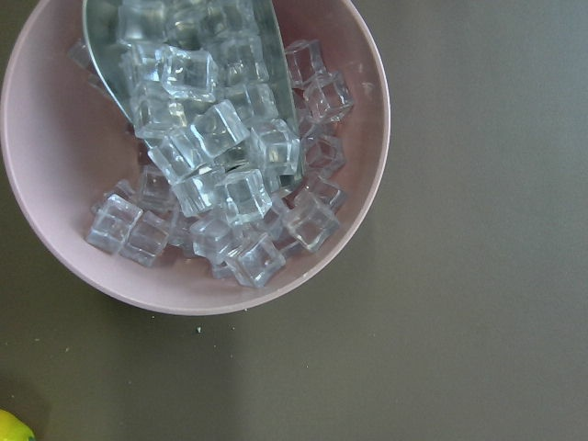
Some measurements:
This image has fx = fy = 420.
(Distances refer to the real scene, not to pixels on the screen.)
The spot at pixel (565, 299) and the spot at pixel (464, 207) sit about 0.102m from each other.
The estimated depth of the spot at pixel (439, 276) from the camera is 0.316m.
The distance from the camera to the spot at pixel (433, 247) is 0.316m.
